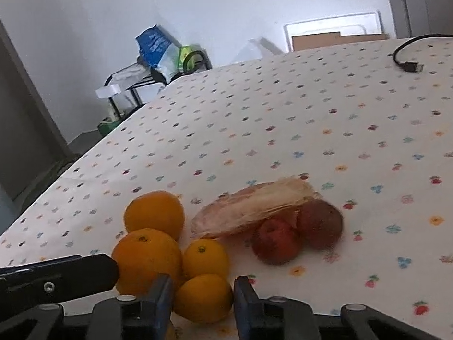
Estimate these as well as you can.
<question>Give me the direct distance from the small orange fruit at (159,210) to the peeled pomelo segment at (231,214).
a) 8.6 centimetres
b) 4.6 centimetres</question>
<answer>b</answer>
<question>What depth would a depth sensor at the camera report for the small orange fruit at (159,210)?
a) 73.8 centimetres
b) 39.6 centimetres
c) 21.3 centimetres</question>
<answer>c</answer>
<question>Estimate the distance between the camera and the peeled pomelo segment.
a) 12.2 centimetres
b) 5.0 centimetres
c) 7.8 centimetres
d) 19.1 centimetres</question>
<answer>d</answer>
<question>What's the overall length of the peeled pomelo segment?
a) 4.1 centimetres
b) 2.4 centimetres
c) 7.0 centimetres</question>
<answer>c</answer>
